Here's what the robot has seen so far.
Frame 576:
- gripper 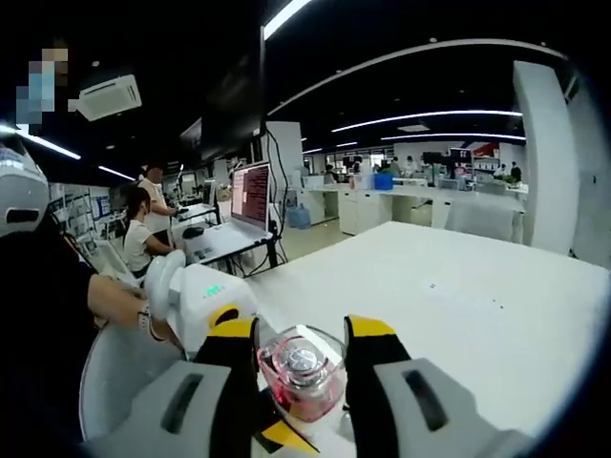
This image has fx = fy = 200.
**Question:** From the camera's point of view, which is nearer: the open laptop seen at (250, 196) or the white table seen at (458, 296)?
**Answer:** white table

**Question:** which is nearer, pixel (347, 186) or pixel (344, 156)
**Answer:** pixel (347, 186)

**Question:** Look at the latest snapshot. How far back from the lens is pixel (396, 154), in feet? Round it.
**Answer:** 16

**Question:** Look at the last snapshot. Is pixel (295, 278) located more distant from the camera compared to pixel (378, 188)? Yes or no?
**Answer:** no

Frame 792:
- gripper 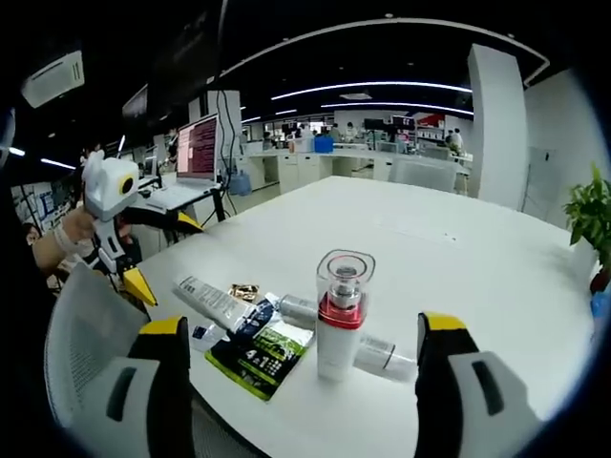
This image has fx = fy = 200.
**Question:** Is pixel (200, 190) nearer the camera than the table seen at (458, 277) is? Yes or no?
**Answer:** no

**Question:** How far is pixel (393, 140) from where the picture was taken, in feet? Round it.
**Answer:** 11

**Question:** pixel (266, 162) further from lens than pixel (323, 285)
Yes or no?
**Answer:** yes

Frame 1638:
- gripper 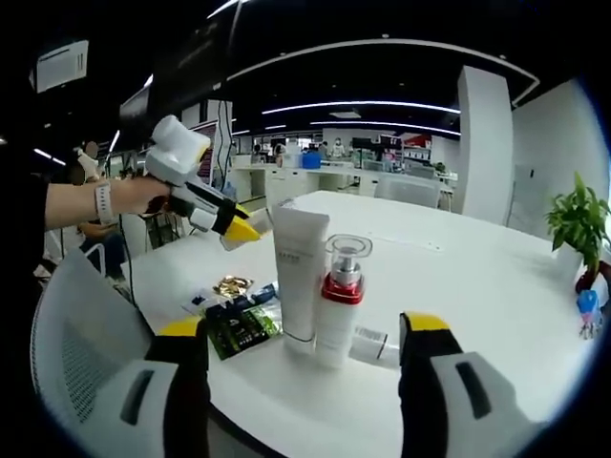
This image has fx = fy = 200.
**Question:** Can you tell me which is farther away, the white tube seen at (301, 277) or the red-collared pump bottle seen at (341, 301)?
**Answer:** white tube

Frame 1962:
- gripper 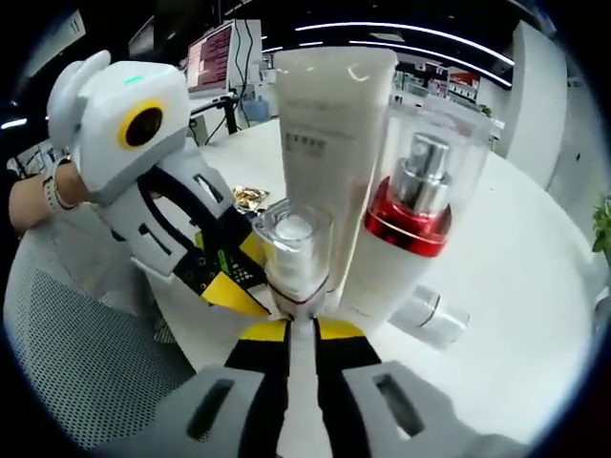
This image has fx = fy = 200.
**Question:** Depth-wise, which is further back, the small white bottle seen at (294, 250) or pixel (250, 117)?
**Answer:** pixel (250, 117)

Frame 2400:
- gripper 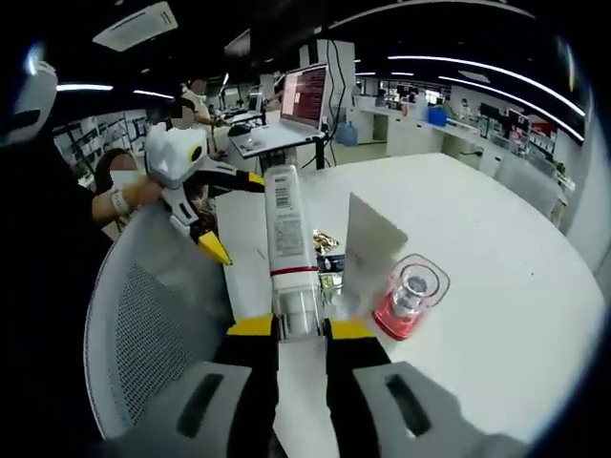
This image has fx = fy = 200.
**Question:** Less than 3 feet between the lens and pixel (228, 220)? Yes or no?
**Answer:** yes

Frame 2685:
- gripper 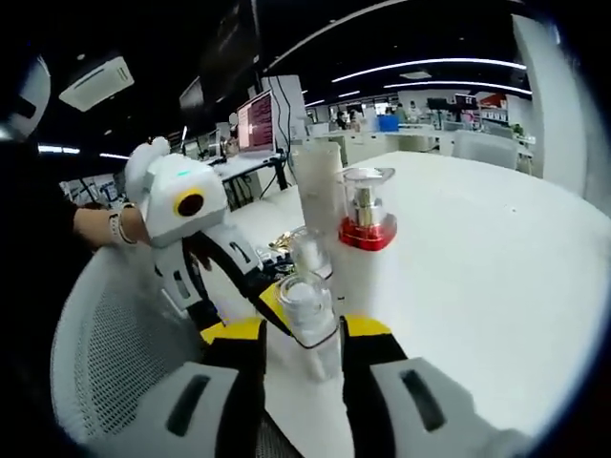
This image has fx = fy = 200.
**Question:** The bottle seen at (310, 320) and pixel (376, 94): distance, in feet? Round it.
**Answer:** 21

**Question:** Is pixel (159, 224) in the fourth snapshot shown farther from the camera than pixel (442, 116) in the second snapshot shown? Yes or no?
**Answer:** no

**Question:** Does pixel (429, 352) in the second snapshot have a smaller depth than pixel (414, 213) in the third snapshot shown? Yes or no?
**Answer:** yes

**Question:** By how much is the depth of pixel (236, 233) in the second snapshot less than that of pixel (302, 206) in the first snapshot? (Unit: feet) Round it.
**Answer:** 11

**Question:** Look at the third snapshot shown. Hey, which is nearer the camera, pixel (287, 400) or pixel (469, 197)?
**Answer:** pixel (287, 400)

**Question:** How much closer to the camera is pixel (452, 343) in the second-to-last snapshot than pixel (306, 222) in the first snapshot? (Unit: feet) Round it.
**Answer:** 12

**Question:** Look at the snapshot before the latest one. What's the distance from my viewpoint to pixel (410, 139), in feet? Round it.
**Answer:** 8

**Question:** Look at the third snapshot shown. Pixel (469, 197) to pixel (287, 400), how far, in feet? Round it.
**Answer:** 9

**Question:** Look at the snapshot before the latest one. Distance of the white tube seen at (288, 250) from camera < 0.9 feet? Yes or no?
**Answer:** yes

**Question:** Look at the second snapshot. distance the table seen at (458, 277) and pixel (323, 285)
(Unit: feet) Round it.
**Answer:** 1

